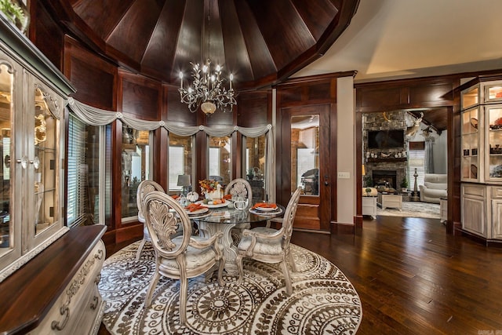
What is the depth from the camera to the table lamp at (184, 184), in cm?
337.1
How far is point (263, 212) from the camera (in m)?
2.427
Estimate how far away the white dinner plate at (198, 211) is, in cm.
230.1
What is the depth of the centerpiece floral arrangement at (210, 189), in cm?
285.7
